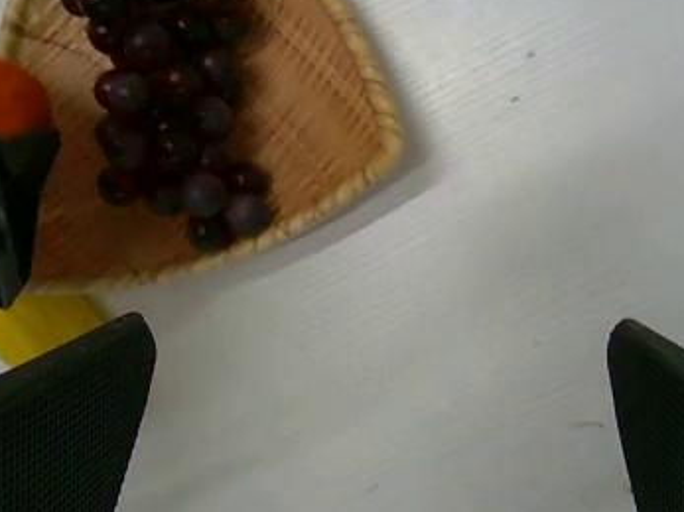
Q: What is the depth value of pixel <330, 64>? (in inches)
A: 14.6in.
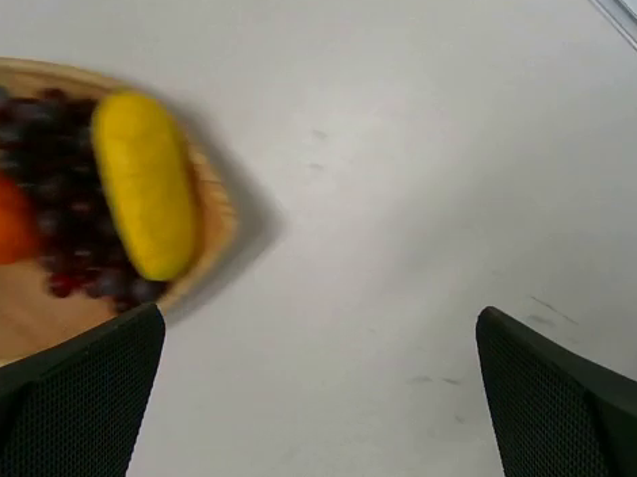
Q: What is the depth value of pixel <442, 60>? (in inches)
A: 13.0in.
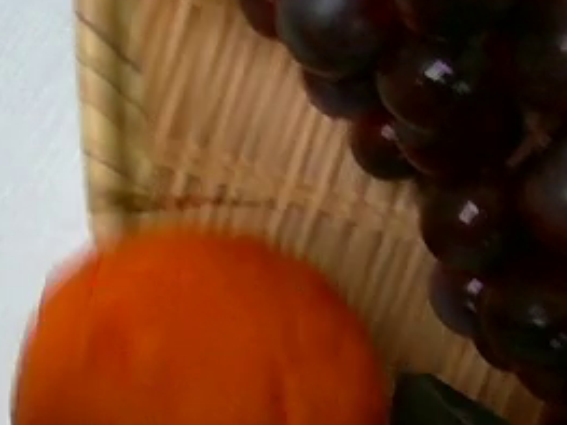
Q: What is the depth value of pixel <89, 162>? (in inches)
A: 7.5in.
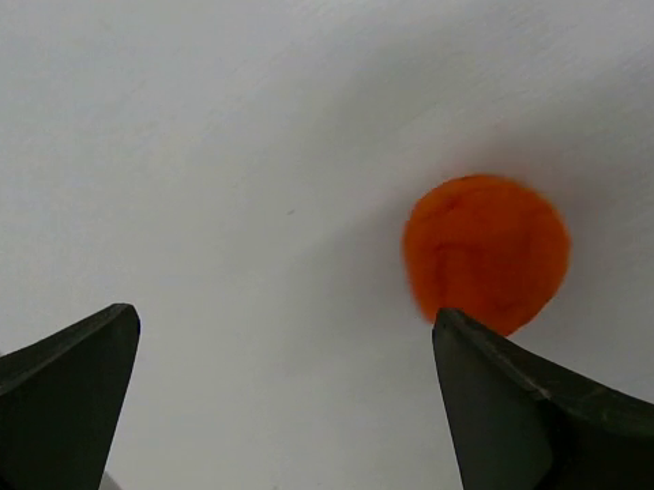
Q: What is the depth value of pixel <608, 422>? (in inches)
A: 2.8in.
